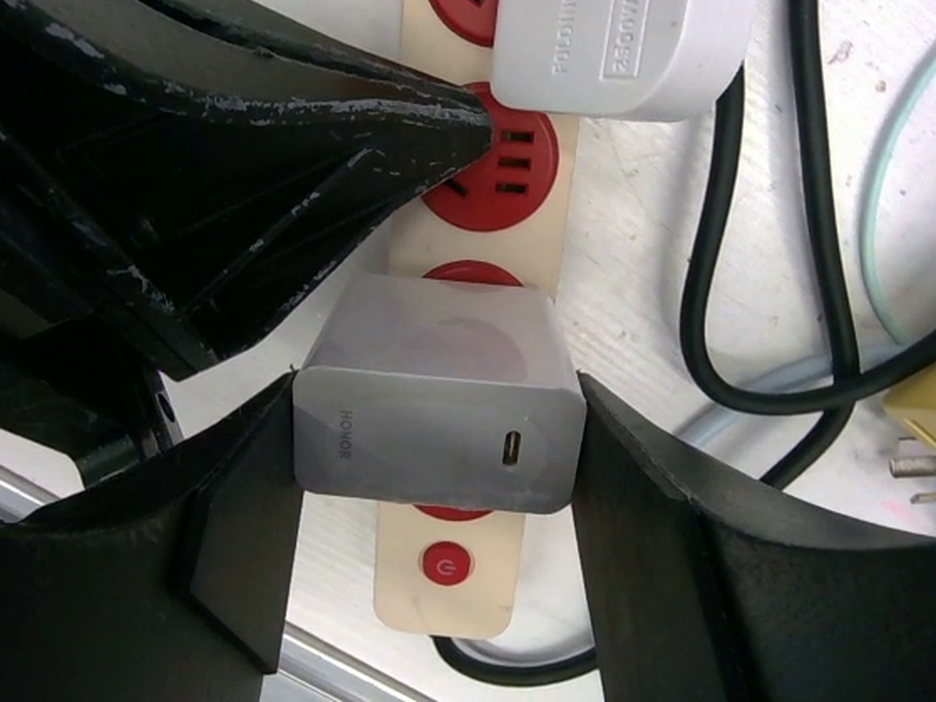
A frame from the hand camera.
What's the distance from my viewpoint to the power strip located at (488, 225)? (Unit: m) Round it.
around 0.16 m
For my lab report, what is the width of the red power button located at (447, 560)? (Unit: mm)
around 15 mm
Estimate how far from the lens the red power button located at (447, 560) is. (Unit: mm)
around 202 mm
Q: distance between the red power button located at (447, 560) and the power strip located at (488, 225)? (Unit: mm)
around 105 mm
